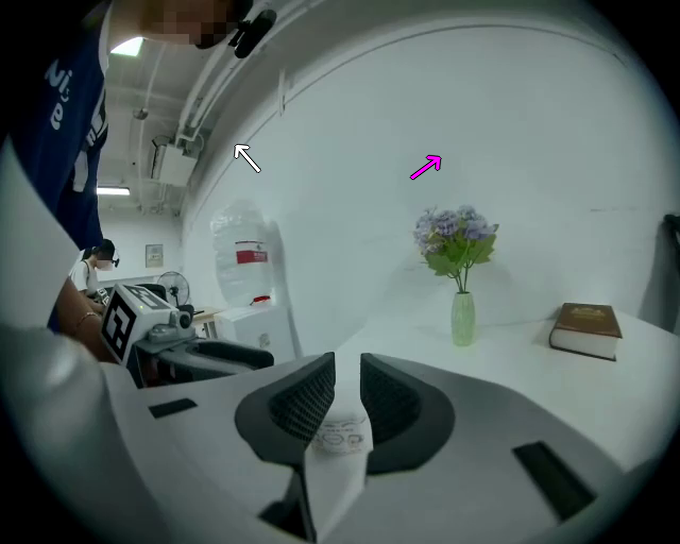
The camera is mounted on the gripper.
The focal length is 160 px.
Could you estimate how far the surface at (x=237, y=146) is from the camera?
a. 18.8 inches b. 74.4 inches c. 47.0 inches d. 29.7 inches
c. 47.0 inches
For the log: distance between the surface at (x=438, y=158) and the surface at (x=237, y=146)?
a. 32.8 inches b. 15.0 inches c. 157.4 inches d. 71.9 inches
d. 71.9 inches
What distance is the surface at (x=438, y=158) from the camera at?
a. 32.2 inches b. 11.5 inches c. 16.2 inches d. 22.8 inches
c. 16.2 inches
